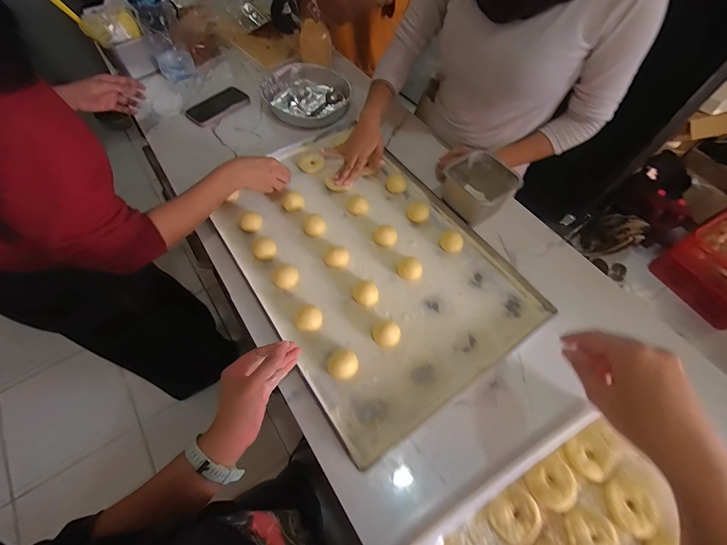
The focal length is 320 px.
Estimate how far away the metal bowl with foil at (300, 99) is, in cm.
81.2
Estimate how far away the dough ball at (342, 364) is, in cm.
49.0
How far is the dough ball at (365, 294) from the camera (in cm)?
55.7
